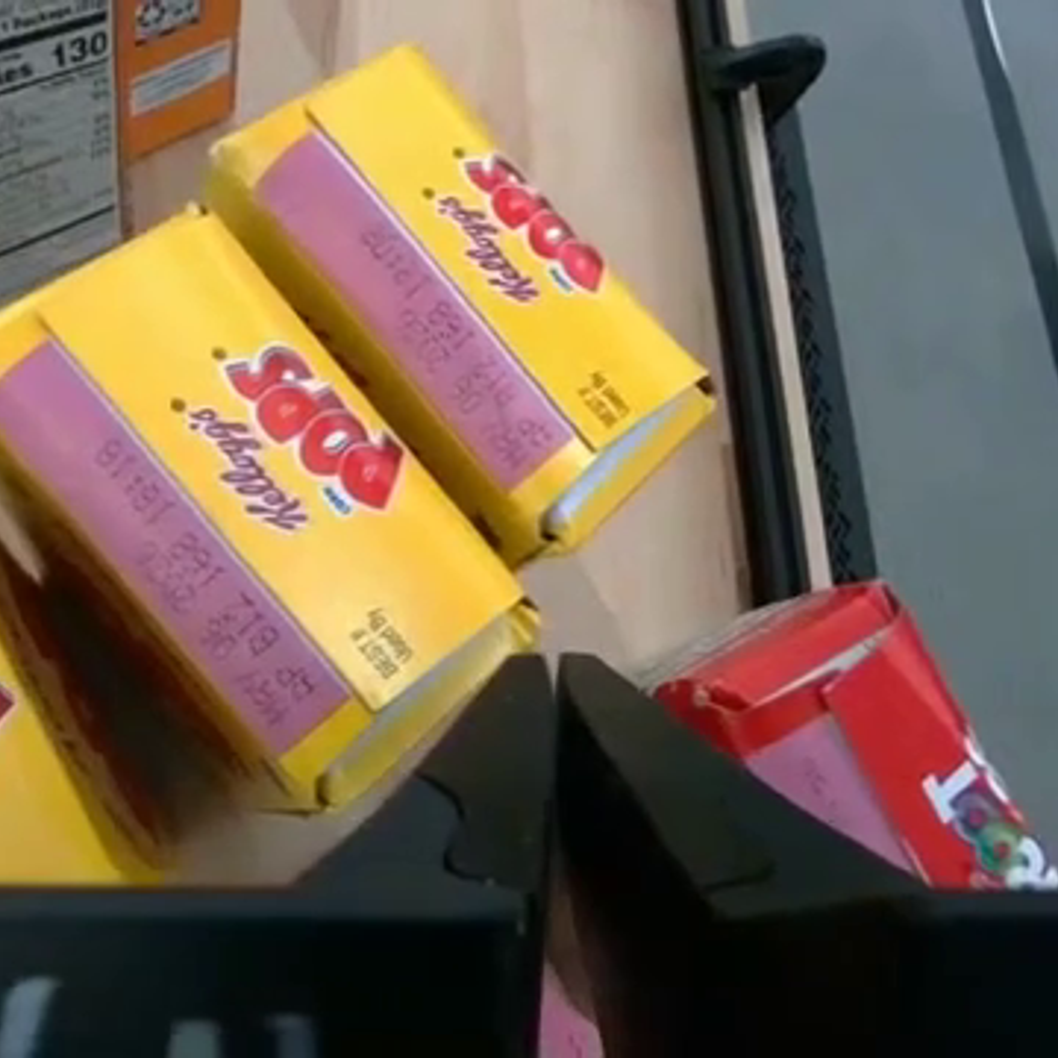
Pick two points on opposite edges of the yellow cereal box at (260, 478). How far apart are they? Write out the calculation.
Real size ~ 3.8 cm
Edge pixels: (115, 599), (359, 397)
Apparent size = sqrt((359 - 115)**2 + (599 - 397)**2) = 317 px
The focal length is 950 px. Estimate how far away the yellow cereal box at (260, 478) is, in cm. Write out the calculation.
Distance from the camera = focal length * real size / apparent size = 950 * 3.8 / 317 = 11.4 cm
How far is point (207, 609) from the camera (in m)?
0.108
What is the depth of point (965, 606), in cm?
155.7
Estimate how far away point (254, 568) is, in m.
0.109
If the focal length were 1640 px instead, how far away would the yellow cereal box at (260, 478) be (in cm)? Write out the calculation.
Distance from the camera = focal length * real size / apparent size = 1640 * 3.8 / 317 = 19.7 cm
